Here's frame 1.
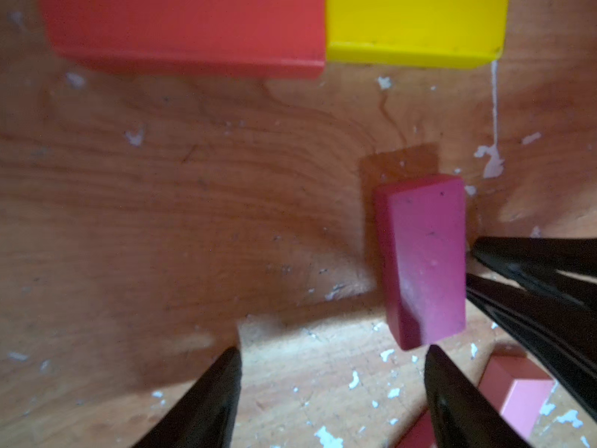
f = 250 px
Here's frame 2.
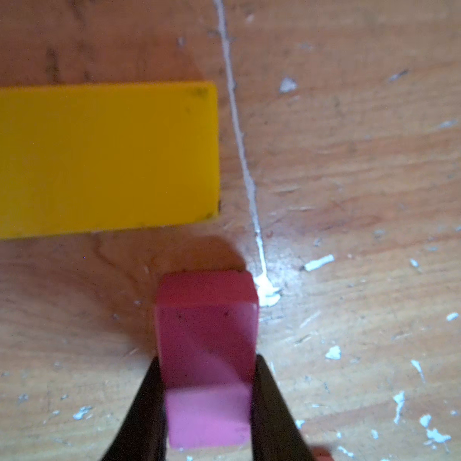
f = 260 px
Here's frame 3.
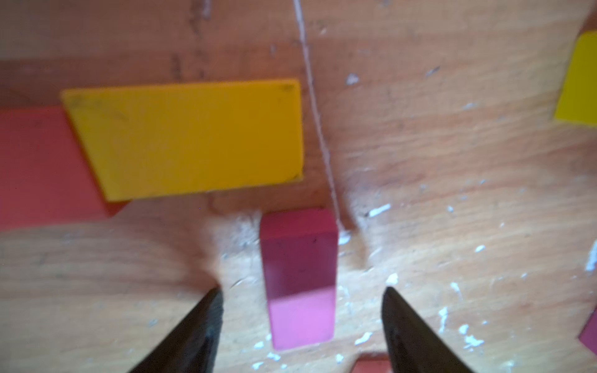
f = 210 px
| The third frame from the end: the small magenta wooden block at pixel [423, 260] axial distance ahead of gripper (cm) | 0.9 |
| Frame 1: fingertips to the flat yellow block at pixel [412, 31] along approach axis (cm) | 2.3 |
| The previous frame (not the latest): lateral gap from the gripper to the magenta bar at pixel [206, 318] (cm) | left by 0.1 |
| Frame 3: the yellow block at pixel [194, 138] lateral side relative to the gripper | left |
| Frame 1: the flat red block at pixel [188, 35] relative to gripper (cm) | left by 3.4, up by 9.7, forward by 0.8 |
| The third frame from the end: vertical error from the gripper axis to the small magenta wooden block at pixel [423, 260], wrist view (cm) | up by 3.6 |
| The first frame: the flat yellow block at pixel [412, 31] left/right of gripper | right |
